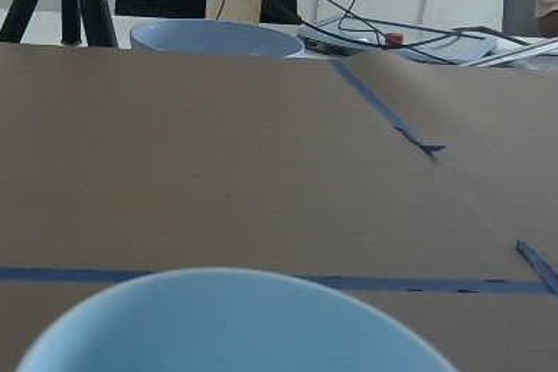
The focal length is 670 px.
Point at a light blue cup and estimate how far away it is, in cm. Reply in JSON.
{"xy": [227, 38], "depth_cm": 82.5}
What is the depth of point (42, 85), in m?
0.533
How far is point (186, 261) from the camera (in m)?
0.308
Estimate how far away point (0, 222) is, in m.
0.328
